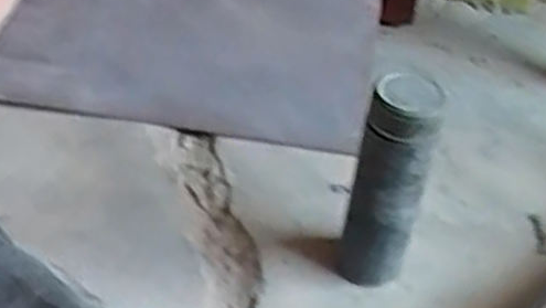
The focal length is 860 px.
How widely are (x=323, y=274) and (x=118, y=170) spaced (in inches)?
10.43

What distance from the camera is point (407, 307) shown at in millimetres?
847

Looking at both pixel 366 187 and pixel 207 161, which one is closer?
pixel 366 187

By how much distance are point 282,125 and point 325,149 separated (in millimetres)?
62

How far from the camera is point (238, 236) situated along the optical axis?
899mm

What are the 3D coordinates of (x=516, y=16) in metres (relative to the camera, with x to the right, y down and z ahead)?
(0.395, -0.223, 1.371)

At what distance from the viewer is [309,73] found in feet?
3.378

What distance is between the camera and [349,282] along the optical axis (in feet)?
2.821

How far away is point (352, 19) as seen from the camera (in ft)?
3.532

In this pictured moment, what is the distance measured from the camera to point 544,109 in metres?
1.161

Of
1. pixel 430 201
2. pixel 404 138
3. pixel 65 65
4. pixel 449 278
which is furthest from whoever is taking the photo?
pixel 65 65

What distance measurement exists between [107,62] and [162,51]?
0.072m

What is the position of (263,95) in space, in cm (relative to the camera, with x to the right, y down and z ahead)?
(-1.2, -7.1, 104.0)

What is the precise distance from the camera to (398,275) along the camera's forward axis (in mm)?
872

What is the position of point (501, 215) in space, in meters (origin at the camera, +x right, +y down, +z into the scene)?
(0.259, 0.070, 0.972)

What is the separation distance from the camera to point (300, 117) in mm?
1018

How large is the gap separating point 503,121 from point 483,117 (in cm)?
3.0

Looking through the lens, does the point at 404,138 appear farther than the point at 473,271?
No

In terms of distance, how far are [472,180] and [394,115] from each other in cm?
31.3

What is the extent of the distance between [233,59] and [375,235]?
1.124ft

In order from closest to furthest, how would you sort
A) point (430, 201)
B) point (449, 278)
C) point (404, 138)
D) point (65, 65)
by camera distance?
1. point (404, 138)
2. point (449, 278)
3. point (430, 201)
4. point (65, 65)

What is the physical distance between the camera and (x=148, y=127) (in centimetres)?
102.2

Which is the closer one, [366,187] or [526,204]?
[366,187]
